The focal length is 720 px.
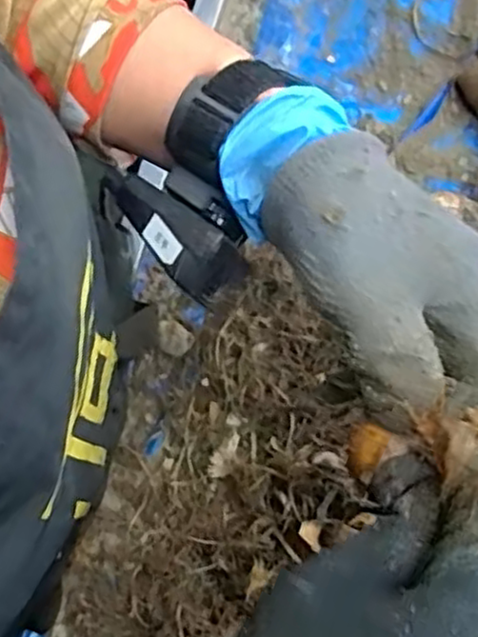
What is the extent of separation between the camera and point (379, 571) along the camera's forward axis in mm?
199

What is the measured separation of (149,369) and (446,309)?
0.850 ft

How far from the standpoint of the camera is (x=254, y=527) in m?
0.422

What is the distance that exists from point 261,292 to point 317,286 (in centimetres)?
22.8

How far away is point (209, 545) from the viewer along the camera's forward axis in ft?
1.383

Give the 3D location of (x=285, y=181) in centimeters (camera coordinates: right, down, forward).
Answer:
(1.7, -5.1, 27.5)

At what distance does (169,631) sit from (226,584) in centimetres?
4.2

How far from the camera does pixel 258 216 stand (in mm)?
296

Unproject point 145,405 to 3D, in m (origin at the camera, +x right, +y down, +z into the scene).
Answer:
(-0.062, 0.058, 0.463)

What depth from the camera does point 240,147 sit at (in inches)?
10.98

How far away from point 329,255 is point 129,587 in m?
0.268

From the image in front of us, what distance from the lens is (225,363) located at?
0.468m

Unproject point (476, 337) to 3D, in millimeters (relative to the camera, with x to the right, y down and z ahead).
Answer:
(81, 7, 250)

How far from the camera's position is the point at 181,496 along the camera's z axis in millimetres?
434

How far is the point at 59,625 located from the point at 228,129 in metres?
0.309

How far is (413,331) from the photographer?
0.234 m

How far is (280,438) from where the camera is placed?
444mm
